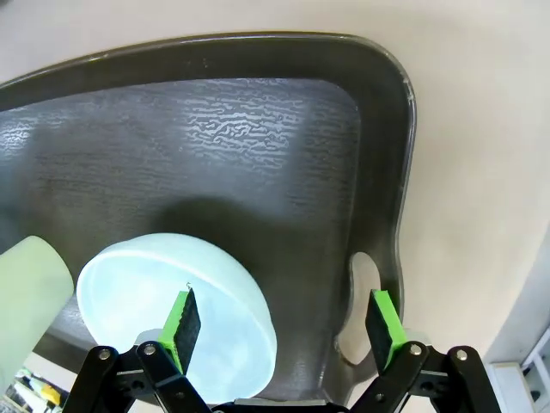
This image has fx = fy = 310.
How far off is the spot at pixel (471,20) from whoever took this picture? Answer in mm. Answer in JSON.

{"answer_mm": 108}

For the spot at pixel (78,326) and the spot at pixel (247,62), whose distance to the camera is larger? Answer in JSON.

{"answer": "spot at pixel (78,326)"}

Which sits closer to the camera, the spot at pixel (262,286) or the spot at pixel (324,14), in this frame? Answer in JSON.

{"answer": "spot at pixel (324,14)"}

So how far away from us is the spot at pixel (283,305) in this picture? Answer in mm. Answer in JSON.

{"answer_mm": 192}

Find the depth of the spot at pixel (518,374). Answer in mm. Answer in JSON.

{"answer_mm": 1269}

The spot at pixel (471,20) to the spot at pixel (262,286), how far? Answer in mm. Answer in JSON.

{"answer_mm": 187}

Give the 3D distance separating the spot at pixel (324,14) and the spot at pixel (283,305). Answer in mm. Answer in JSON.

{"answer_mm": 165}

